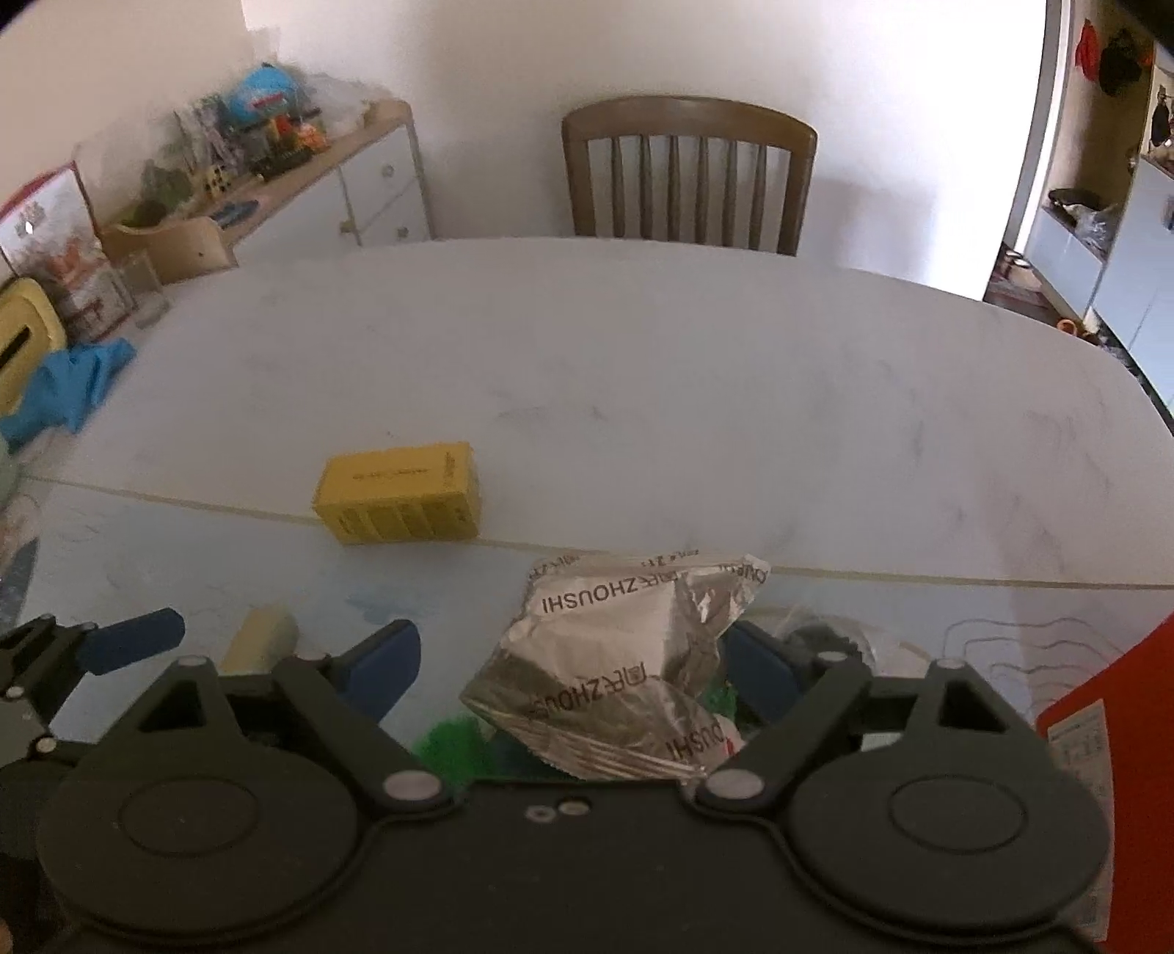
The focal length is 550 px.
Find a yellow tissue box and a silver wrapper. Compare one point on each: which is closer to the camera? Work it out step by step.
Yellow tissue box: at (393, 494), depth ≈ 22.4 cm
Silver wrapper: at (601, 671), depth ≈ 15.5 cm
Compare the depths: 15.5 < 22.4
Closer to the camera: silver wrapper
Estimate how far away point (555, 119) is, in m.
0.866
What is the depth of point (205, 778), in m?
0.048
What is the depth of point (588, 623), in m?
0.167
